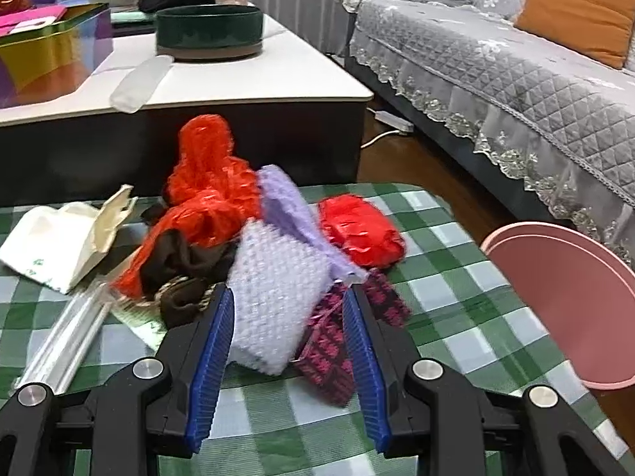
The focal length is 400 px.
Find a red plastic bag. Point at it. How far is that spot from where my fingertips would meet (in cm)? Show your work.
Where the fingertips would meet: pixel (290, 299), depth ≈ 13.1 cm
Red plastic bag: pixel (353, 225), depth ≈ 29.7 cm
Forward = object depth − fingertip depth = 29.7 − 13.1 = 16.6 cm
Right of the fingertips ≈ 4.7 cm
Down from the fingertips ≈ -1.3 cm
Straight-line distance = √(forward² + right² + down²) = √(16.6² + 4.7² + (-1.3)²) = 17.3 cm
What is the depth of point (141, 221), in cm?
34.5
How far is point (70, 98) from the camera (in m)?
0.334
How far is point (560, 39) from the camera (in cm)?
109.1
